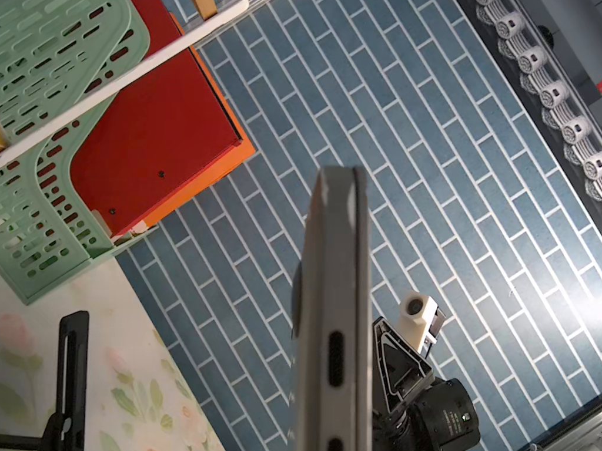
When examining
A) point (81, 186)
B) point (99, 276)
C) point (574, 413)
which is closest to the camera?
point (81, 186)

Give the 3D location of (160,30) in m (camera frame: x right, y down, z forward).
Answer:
(-0.170, -0.221, 0.509)

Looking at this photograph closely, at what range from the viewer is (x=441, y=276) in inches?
29.60

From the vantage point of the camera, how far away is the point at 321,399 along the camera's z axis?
61mm

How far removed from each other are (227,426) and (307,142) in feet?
1.78

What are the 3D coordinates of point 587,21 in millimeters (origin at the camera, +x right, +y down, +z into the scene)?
(1209, -800, 1659)

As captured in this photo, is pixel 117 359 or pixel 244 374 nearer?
pixel 117 359

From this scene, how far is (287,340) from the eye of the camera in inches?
29.94

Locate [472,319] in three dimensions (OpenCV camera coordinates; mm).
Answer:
(335, 174, 739)

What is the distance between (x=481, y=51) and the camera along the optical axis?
2.605ft

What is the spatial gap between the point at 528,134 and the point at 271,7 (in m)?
0.57

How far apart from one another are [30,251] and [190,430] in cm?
35.3

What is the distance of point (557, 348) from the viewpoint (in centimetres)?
72.1

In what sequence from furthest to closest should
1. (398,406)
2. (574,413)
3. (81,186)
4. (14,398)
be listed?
(574,413)
(81,186)
(14,398)
(398,406)

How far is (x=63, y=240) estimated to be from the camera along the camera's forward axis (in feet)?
1.49

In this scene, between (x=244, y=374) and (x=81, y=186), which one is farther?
(x=244, y=374)

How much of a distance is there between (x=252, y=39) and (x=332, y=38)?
161 mm

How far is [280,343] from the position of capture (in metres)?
0.76

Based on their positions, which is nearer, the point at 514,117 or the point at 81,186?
the point at 81,186

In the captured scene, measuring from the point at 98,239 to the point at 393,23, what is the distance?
2.171ft

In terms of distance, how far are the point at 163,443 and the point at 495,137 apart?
2.505ft

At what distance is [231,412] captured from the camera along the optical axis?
29.75 inches

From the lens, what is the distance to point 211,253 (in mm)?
791
